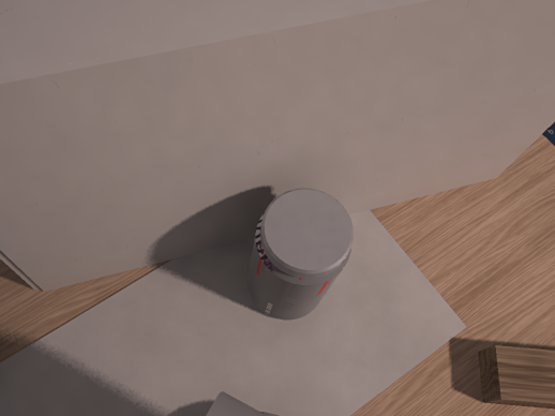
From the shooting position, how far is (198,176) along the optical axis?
14.92 inches

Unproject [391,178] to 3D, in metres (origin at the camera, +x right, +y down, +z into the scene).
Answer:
(0.104, -0.027, 0.498)

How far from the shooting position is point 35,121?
0.889ft

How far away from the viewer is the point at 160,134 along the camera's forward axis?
1.042 ft

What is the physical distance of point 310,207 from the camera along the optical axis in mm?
396

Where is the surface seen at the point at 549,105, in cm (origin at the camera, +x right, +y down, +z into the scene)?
(22.3, -8.4, 46.0)

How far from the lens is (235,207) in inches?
17.60

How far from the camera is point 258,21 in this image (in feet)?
0.89

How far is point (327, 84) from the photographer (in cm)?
32.7

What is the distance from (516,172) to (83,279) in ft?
1.53

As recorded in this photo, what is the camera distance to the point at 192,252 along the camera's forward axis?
511 mm

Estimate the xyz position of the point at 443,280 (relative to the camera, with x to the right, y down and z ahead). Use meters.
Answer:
(0.162, 0.071, 0.533)

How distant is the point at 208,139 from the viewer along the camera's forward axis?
0.34 m
